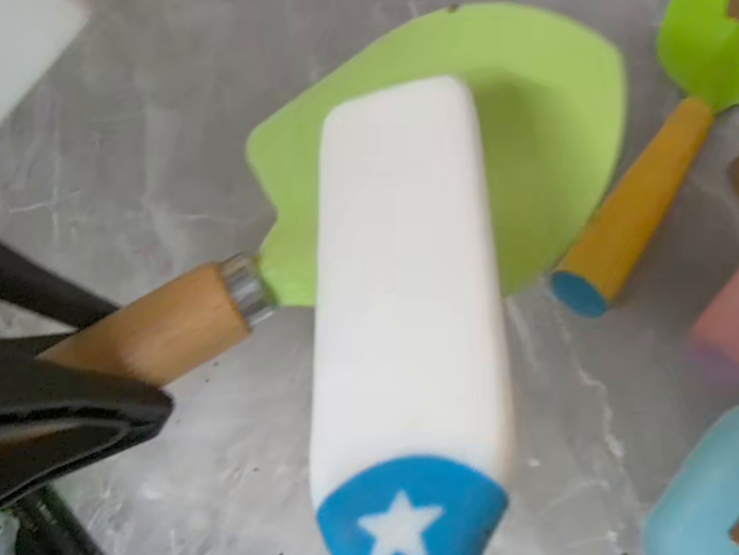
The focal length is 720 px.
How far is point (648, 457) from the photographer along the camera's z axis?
0.917 feet

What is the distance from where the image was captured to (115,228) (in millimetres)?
459

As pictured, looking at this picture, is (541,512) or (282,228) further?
(541,512)

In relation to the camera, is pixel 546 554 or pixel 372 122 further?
pixel 546 554

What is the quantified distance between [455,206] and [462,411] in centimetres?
3.9

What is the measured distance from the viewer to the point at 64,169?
50.2 centimetres

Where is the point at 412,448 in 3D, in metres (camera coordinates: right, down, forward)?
(0.007, 0.025, 0.109)

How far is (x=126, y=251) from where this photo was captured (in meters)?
0.448

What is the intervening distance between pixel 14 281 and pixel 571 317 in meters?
0.223

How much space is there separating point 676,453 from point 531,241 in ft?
0.482

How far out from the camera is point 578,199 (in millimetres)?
177

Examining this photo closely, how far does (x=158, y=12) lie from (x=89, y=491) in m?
0.308

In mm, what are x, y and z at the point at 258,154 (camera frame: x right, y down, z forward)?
(-30, -30, 204)

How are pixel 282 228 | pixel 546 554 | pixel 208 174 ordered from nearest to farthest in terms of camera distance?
1. pixel 282 228
2. pixel 546 554
3. pixel 208 174

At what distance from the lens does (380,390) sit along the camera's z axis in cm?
11.6

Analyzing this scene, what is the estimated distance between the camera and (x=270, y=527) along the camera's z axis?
337 millimetres

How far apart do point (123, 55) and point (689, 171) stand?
1.261 ft

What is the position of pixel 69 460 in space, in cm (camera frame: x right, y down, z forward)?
(-7.7, 4.5, 18.4)

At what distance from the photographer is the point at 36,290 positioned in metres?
0.181

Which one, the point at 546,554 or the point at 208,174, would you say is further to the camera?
the point at 208,174

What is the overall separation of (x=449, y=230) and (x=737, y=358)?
0.545ft

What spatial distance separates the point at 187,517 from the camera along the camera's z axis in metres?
0.358

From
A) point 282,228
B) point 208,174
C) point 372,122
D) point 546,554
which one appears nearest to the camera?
point 372,122
